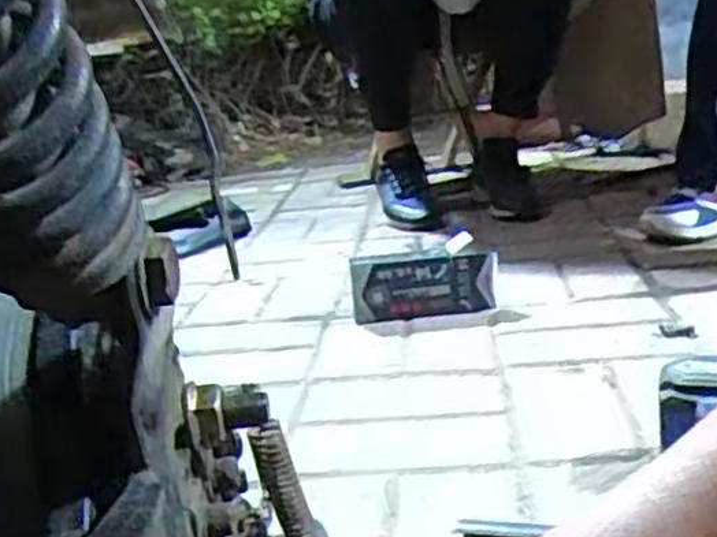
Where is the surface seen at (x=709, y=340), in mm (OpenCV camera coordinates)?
(358, 74, 911)

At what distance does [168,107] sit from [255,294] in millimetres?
1358

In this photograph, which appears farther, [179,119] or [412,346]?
[179,119]

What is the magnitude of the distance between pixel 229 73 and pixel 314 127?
304 millimetres

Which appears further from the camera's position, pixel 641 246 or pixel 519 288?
pixel 641 246

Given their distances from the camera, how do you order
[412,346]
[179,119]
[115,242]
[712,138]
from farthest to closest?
1. [179,119]
2. [712,138]
3. [412,346]
4. [115,242]

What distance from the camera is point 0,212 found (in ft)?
0.61

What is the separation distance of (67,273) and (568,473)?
55.1cm

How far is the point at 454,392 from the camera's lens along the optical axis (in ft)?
2.77

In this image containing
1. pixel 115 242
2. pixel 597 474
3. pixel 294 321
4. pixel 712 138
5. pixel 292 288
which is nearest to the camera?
pixel 115 242

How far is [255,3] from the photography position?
7.584ft

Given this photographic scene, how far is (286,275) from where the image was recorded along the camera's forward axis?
1280 mm

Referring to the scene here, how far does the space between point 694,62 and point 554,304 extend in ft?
1.65

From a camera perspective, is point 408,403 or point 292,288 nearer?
point 408,403

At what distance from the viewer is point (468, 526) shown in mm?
556

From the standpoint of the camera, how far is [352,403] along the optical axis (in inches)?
33.17

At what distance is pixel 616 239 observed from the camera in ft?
4.14

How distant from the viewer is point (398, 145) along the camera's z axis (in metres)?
1.53

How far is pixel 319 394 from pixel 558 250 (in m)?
0.55

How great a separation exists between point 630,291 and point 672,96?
0.78 metres

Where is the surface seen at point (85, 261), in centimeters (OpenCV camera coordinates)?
(-6.2, -0.2, 20.3)

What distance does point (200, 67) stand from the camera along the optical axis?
2.29 meters

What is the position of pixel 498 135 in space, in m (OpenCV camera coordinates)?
(0.253, -0.239, 1.608)
